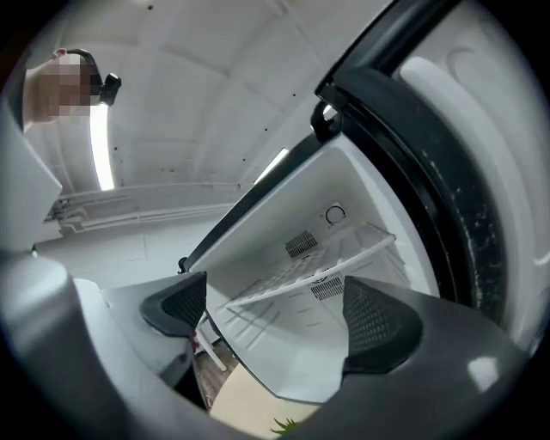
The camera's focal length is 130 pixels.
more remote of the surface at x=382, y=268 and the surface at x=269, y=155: the surface at x=269, y=155
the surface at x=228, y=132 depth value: 9 ft
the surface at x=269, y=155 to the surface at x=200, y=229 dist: 10 ft
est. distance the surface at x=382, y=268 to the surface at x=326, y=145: 1 ft
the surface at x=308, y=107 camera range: 9 ft
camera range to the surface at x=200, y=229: 10 ft
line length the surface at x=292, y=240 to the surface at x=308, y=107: 13 ft
